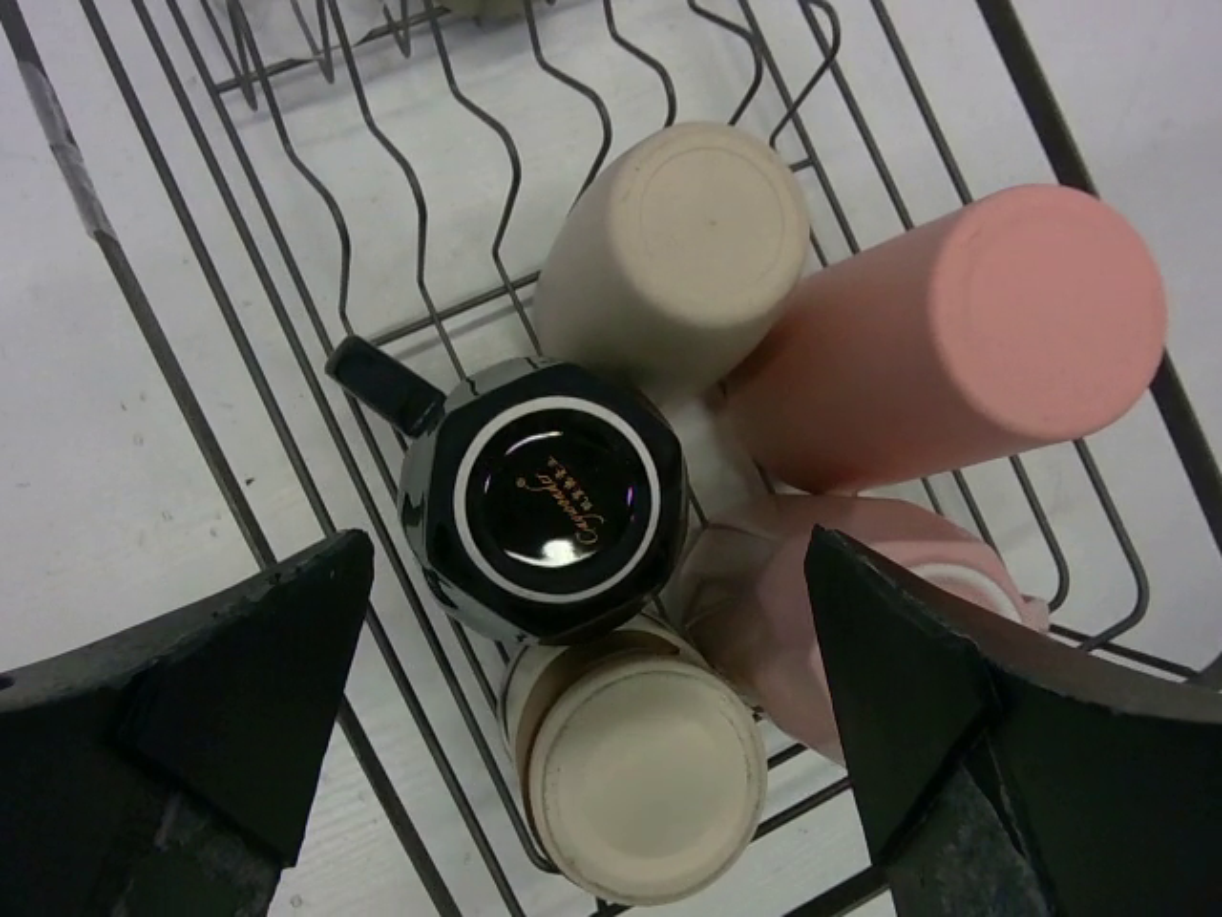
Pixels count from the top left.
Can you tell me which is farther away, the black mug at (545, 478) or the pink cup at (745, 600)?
Probably the pink cup.
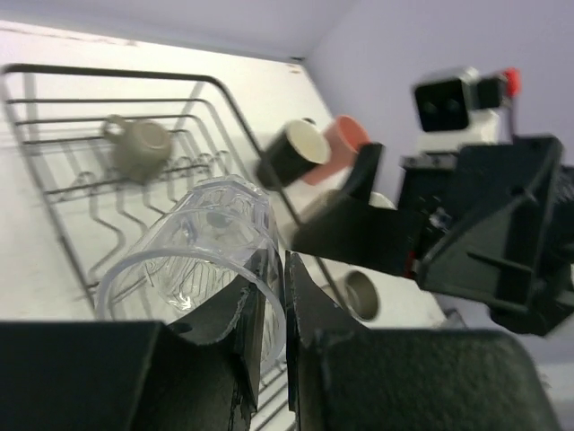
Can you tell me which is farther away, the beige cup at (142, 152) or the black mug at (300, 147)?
Probably the black mug.
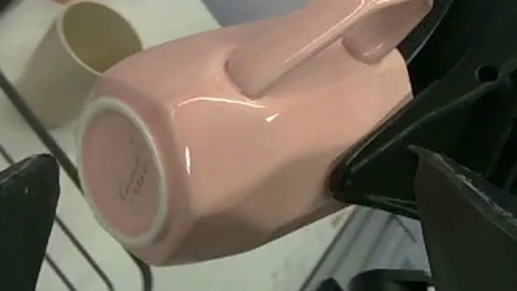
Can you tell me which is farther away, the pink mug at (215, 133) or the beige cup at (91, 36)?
Probably the beige cup.
